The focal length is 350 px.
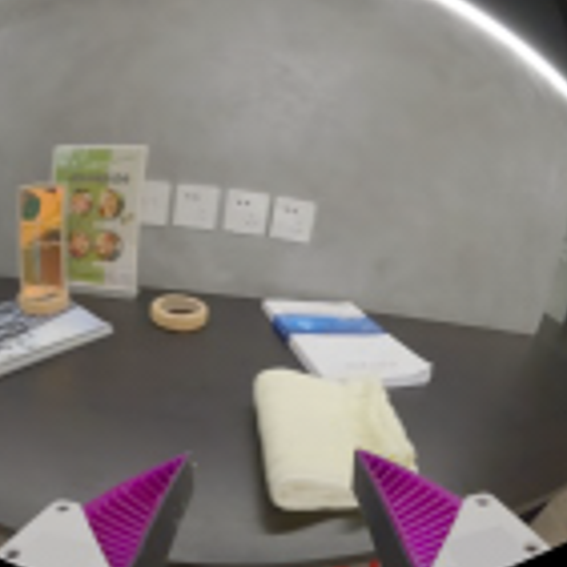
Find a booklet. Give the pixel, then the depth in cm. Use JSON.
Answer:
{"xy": [18, 343], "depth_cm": 41.3}

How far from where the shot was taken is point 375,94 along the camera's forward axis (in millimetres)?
697

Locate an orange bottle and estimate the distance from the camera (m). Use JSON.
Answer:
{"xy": [46, 255], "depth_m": 0.507}

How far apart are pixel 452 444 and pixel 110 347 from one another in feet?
1.703

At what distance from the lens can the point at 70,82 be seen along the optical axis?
56.5 centimetres

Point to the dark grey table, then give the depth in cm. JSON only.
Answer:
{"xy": [98, 416], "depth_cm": 34.2}

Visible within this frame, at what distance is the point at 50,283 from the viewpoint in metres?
0.523

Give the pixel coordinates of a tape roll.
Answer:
[178,311]

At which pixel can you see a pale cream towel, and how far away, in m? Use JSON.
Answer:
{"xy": [315, 436], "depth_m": 0.327}

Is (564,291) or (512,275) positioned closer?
(512,275)

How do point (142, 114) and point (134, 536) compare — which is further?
point (142, 114)

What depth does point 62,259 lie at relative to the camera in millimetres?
532

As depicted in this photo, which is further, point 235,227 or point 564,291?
point 564,291

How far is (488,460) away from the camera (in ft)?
1.227

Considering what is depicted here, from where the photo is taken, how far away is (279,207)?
29.00 inches

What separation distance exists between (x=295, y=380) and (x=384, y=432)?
0.403 feet

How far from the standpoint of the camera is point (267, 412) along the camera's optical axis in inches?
14.00

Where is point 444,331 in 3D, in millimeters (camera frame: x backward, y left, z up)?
(-825, -411, -113)

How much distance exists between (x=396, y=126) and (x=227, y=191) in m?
0.412

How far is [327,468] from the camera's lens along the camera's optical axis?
29.0cm

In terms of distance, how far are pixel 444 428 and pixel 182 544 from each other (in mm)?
386

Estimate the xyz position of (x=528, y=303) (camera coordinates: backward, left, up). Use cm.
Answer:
(-95.1, -81.2, -4.1)

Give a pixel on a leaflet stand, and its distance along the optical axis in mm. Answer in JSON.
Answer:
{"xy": [94, 215], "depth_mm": 623}
